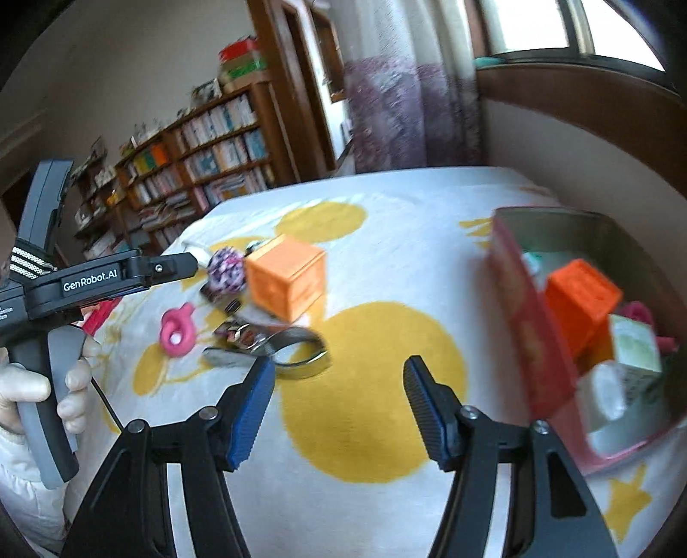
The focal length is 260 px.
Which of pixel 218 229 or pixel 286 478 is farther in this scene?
pixel 218 229

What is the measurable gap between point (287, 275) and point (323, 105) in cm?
292.3

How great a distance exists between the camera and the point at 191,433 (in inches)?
2.45

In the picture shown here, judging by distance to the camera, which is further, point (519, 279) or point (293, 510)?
point (519, 279)

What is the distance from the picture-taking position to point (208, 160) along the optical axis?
1546 millimetres

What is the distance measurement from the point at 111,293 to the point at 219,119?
70.35 inches

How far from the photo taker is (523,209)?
216mm

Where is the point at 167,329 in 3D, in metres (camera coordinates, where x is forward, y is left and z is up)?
(0.246, 0.187, -0.041)

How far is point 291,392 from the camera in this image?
0.189m

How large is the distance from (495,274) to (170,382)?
33.7 centimetres

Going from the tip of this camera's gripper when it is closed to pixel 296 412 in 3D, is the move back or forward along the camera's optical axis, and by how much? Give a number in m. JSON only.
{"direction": "forward", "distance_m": 0.046}

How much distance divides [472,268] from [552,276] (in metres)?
0.109

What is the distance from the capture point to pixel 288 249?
0.780 feet

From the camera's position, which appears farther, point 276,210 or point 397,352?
point 276,210

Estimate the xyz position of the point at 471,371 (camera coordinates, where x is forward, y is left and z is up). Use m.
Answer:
(0.168, -0.097, -0.058)

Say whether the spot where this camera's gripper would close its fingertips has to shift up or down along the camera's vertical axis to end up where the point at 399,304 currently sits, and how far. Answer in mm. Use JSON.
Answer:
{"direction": "up", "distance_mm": 25}

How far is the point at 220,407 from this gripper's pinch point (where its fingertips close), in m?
0.066

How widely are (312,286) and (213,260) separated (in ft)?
0.462

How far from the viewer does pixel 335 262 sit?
0.308m

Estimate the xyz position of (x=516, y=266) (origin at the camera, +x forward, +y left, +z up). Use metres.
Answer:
(0.169, -0.138, 0.020)

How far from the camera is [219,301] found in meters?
0.290

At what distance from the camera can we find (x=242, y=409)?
0.078 metres

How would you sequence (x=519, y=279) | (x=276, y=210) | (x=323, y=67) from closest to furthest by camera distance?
(x=519, y=279), (x=276, y=210), (x=323, y=67)

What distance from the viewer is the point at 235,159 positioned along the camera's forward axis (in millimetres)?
1534

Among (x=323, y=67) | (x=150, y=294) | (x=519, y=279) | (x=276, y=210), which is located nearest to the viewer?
(x=519, y=279)

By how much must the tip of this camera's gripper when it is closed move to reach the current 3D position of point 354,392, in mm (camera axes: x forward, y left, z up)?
(49, -11, -35)

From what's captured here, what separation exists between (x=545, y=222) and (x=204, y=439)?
0.332 meters
